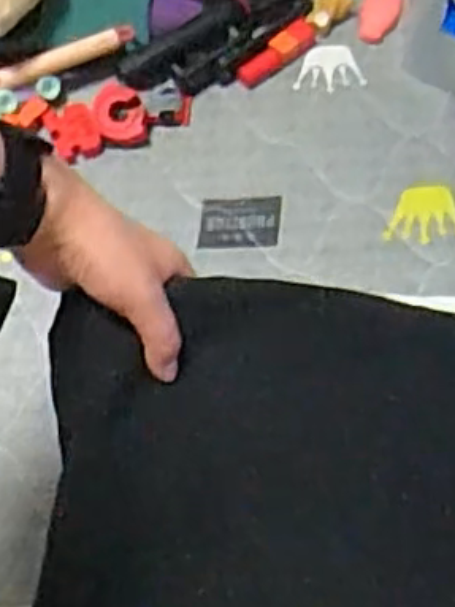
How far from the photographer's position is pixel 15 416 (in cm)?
73.1

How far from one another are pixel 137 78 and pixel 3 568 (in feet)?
1.366

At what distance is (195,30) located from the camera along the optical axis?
0.842 meters

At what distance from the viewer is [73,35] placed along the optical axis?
82.1 cm

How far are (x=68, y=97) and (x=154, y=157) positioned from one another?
0.336 ft

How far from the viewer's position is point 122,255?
469 millimetres

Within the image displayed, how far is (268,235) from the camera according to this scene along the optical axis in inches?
31.29

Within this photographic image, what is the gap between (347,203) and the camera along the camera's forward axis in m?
0.801

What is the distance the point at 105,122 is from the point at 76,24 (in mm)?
90

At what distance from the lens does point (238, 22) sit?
850mm

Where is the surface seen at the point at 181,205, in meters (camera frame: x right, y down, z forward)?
(-0.039, -0.083, 0.802)

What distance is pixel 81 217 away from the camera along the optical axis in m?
0.454

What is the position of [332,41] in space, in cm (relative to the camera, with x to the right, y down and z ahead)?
(9.6, -24.0, 86.1)

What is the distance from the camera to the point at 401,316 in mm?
516

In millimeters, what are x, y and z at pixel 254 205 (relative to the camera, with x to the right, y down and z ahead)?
(23, -84, 807)
